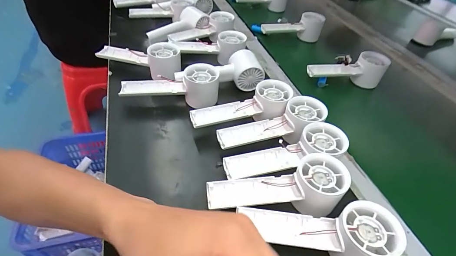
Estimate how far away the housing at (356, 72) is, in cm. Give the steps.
Edge pixels: (306, 66), (386, 70)
Physical size ~ 16.3 cm
Apparent size = sqrt((386 - 306)**2 + (70 - 66)**2) = 80 px
Focal length ~ 260 px
Distance = focal length * physical size / apparent size = 260 * 16.3 / 80 = 53.0 cm
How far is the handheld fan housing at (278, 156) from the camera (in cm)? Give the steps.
Edge pixels: (223, 167), (346, 135)
Physical size ~ 16.4 cm
Apparent size = sqrt((346 - 223)**2 + (167 - 135)**2) = 127 px
Distance = focal length * physical size / apparent size = 260 * 16.4 / 127 = 33.6 cm
